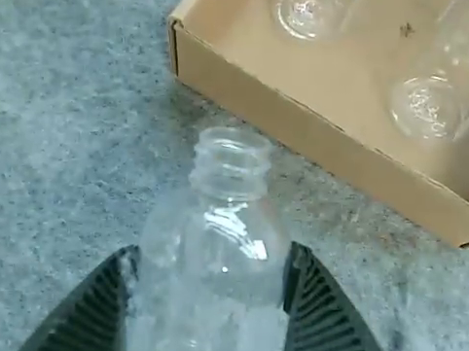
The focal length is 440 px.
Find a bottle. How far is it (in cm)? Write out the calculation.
Position in the image: (216, 243)
Opposite edges: (140, 267), (283, 272)
Size in pixels = √((283 - 140)² + (272 - 267)²) = 143 px
Physical size ≈ 4.1 cm
Depth = focal length · physical size / size in pixels = 440 · 4.1 / 143 = 12.6 cm
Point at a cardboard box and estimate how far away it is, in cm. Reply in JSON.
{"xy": [313, 95], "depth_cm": 20.9}
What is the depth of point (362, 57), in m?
0.22
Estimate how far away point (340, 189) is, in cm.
19.5
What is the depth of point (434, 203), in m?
0.17
